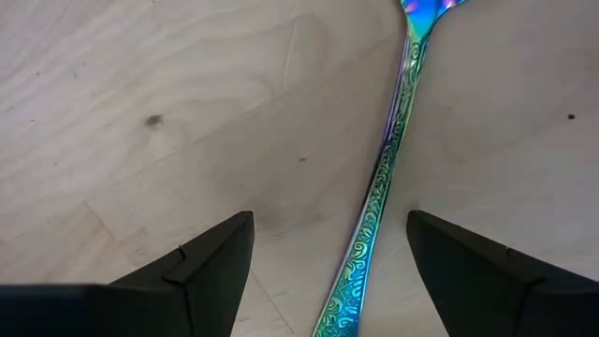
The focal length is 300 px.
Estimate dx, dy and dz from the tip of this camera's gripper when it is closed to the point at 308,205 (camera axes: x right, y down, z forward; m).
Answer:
(-0.008, -0.005, 0.005)

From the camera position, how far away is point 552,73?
93mm

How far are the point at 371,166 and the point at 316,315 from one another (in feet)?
0.239

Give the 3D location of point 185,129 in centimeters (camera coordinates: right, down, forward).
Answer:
(-4.1, -1.4, 10.6)

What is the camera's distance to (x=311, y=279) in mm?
126

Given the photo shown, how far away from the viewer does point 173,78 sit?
0.100 m

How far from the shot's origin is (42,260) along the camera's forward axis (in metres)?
0.131

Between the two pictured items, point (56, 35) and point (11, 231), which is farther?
point (11, 231)

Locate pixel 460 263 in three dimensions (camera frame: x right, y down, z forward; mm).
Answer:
(41, 24, 76)

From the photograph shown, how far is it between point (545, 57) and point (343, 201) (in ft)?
0.255

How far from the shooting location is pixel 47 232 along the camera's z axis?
0.126 m

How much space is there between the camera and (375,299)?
0.419 ft

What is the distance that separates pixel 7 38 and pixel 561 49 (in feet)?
0.575

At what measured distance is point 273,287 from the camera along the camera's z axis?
129 millimetres

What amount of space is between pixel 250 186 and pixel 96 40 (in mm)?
69

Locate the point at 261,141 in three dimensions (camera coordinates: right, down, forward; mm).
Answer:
(-14, -10, 106)

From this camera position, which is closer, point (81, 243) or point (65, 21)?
point (65, 21)

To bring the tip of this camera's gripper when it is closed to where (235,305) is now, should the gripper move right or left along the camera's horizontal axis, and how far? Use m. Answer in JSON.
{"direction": "left", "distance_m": 0.030}

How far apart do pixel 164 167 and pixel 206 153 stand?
0.057 feet

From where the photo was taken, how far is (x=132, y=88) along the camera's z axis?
0.336 ft

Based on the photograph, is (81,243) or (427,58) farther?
(81,243)

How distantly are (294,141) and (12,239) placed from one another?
12.9cm

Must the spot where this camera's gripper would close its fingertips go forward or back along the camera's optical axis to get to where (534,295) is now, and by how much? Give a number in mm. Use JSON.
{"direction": "back", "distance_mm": 54}

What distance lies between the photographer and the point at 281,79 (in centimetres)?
9.8

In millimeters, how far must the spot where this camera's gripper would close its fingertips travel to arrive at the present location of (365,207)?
15
